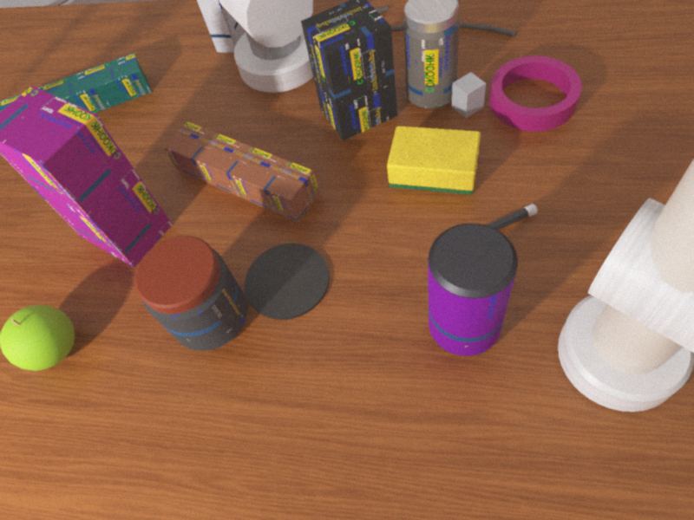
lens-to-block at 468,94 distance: 62.0 centimetres.
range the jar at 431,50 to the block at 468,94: 6.9 centimetres.
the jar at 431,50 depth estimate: 58.8 centimetres.
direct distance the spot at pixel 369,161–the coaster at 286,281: 17.7 centimetres.
